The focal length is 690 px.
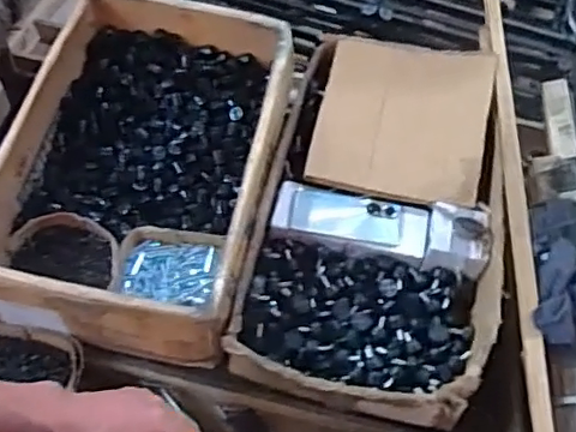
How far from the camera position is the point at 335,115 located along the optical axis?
1068 millimetres

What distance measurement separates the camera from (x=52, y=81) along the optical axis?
1015mm

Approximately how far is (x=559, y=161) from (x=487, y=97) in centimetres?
14.1

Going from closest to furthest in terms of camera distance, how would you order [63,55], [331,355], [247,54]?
[331,355] → [63,55] → [247,54]

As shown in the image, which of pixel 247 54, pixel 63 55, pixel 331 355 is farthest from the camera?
pixel 247 54

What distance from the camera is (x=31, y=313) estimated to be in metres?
0.905

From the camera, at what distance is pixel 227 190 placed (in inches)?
40.59

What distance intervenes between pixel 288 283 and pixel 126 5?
521 millimetres

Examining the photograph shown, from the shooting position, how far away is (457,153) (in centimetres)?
101.9

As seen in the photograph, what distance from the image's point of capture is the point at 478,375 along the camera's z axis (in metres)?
0.841

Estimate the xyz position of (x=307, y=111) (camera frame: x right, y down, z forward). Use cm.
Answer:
(3.2, -17.1, 111.5)

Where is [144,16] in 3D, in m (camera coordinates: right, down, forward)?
(-0.234, -0.326, 1.111)

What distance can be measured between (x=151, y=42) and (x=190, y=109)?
145 mm

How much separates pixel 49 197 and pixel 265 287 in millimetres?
357

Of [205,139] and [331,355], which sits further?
[205,139]

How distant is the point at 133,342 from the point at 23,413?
326 mm

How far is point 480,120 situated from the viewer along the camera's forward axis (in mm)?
1028

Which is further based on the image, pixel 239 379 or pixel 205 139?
pixel 205 139

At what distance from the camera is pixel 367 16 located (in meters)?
1.739

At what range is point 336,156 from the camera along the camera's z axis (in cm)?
105.3

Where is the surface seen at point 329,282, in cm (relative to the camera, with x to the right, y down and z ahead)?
(5.9, 9.4, 98.1)

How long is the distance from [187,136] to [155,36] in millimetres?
199

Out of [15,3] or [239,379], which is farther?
[15,3]
